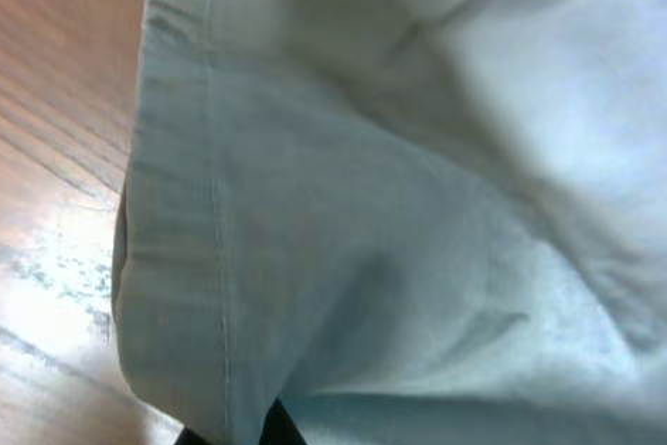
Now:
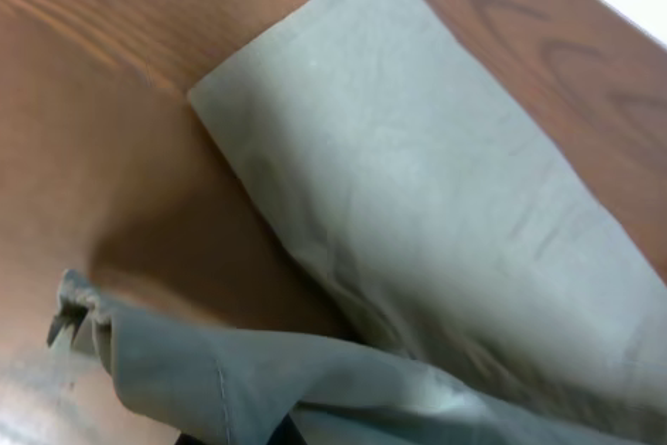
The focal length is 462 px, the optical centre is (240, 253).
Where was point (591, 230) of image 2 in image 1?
out of view
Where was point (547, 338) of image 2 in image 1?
out of view
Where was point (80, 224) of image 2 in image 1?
[133, 34]
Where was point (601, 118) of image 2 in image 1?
out of view
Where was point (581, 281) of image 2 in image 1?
out of view
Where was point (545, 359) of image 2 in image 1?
out of view
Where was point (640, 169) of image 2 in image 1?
out of view
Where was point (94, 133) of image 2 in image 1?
out of view
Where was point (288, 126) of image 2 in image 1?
out of view
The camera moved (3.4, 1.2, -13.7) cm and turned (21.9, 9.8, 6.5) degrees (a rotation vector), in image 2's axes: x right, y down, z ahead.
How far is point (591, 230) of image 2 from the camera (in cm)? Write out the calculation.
Same point in image 1: out of view, so can't triangulate
Depth ≈ 45.5 cm
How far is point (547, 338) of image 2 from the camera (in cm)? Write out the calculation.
Same point in image 1: out of view, so can't triangulate
Depth ≈ 42.2 cm
